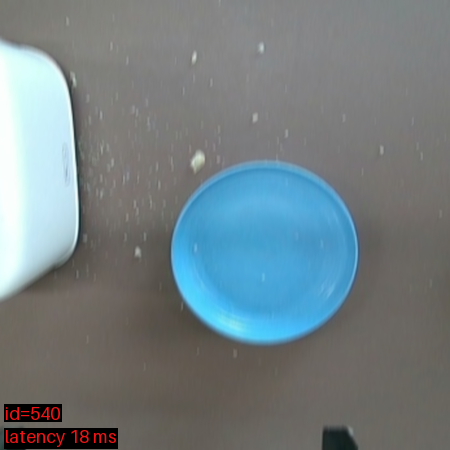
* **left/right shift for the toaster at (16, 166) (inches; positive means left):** 5.7
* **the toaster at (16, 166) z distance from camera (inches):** 15.8
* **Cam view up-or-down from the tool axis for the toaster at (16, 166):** up
